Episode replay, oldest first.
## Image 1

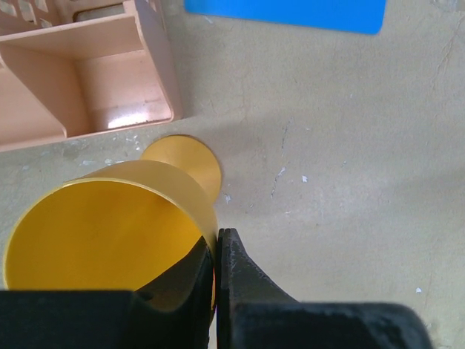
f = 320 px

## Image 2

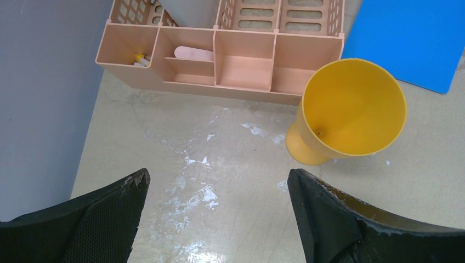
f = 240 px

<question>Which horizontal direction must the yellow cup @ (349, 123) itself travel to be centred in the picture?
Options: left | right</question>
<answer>left</answer>
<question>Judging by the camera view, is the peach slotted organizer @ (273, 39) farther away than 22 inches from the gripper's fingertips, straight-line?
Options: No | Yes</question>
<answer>No</answer>
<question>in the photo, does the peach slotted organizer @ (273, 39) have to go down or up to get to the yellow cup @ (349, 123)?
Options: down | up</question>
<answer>down</answer>
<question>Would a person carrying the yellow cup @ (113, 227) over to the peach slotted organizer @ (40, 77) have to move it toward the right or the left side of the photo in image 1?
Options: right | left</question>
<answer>left</answer>
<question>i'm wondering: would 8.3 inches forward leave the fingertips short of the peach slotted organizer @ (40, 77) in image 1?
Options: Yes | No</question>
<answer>No</answer>
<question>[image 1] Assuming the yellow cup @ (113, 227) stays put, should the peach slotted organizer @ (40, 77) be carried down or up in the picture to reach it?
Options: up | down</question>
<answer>down</answer>
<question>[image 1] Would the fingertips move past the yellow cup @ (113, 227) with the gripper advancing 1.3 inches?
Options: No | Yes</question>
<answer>Yes</answer>
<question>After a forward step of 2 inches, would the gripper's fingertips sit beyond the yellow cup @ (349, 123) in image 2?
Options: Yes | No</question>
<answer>No</answer>
